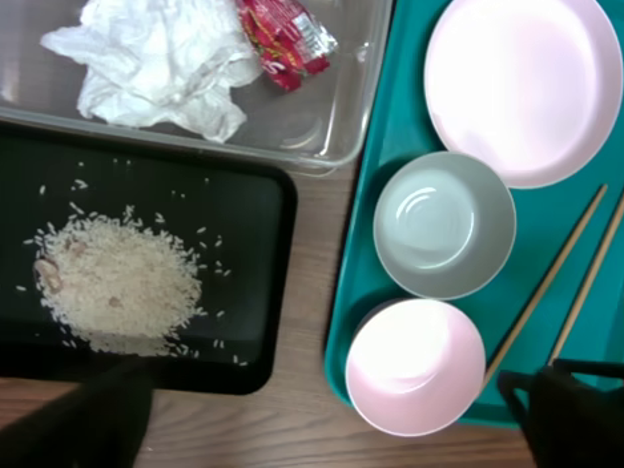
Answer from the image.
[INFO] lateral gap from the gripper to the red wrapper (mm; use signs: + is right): -38
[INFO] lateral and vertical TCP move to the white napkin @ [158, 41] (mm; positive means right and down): (-138, -57)
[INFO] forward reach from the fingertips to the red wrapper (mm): 295
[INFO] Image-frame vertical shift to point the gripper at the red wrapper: up
